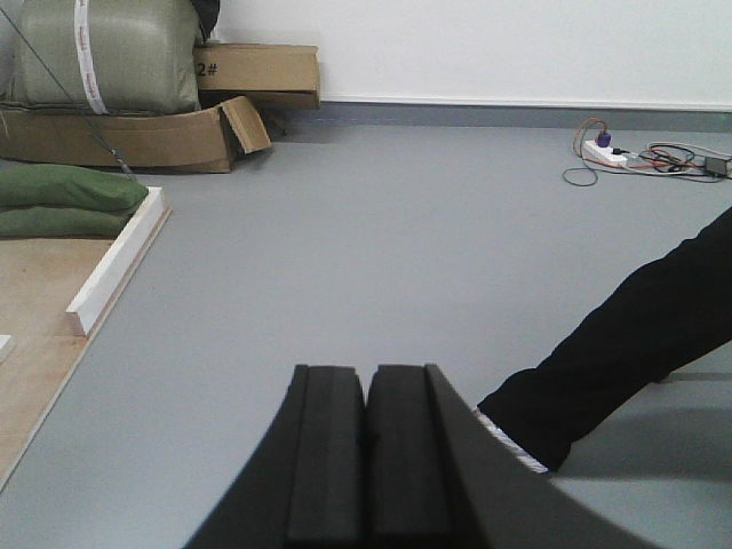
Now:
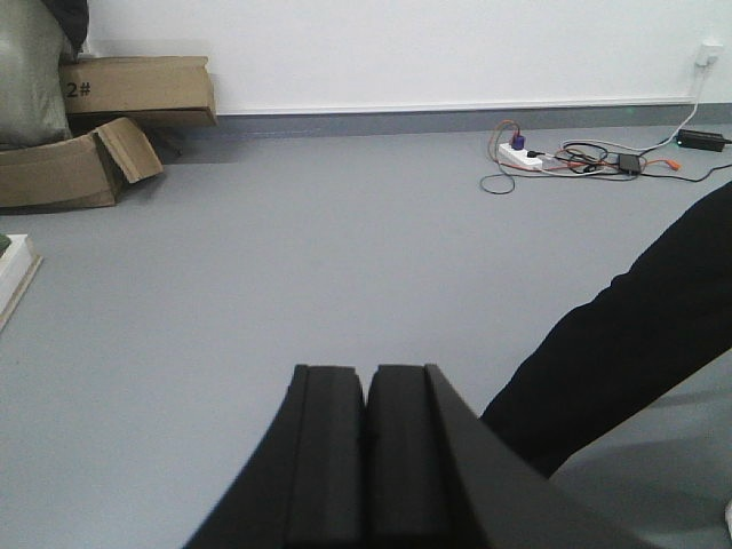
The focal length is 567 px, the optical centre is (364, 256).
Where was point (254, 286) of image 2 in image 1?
[348, 247]
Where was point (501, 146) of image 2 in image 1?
[586, 143]
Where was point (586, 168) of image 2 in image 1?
[670, 168]
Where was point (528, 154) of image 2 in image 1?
[613, 152]
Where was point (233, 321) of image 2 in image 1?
[330, 273]
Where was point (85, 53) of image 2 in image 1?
[212, 38]
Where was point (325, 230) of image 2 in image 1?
[412, 206]
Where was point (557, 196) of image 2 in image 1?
[639, 191]
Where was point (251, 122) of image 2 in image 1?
[349, 109]
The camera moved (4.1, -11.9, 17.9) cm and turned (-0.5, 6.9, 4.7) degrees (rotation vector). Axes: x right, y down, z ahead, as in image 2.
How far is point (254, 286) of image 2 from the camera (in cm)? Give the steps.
Same point in image 1: (348, 247)
Lens distortion: small
Without the rotation = (348, 247) rotated by (0.5, -6.9, -4.7) degrees = (278, 246)
Parallax in y = 246 - 286 = -40 px
Pixels from centre = 246 - 256 = -10 px
Depth = (focal length · move down - pixels from centre · move ahead) / parallax = (567 · (-11.9) - (-10) · 17.9) / (-40) = (-6747.3 - (-179)) / (-40) = -6568.3 / (-40) = 164.2 cm
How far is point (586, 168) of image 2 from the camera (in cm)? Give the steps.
Same point in image 1: (670, 168)
Lens distortion: small
Without the rotation = (670, 168) rotated by (0.5, -6.9, -4.7) degrees = (579, 147)
Parallax in y = 147 - 168 = -21 px
Pixels from centre = 147 - 256 = -109 px
Depth = (focal length · move down - pixels from centre · move ahead) / parallax = (567 · (-11.9) - (-109) · 17.9) / (-21) = (-6747.3 - (-1951.1)) / (-21) = -4796.2 / (-21) = 228.4 cm
